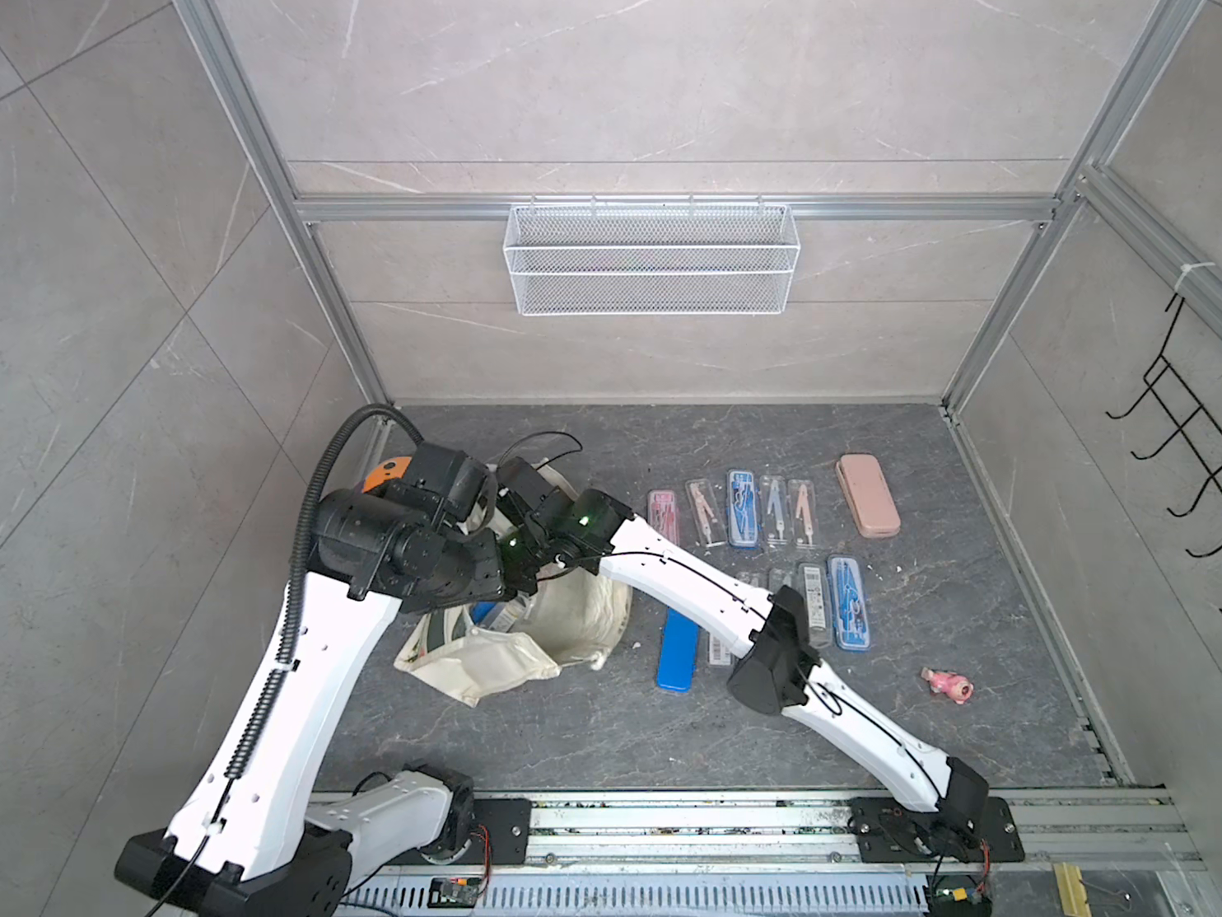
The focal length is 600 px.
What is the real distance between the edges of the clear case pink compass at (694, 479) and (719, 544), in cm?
13.0
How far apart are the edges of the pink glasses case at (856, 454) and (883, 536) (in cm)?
16.4
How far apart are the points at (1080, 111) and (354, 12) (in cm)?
98.9
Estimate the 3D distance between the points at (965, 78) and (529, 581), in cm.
89.2
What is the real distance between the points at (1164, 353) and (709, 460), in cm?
67.4
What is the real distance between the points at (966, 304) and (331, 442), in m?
1.086
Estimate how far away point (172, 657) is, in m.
0.727
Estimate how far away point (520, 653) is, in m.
0.712
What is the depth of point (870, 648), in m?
0.898
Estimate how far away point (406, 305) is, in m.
1.084
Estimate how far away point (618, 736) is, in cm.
82.8
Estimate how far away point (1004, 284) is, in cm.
106.0
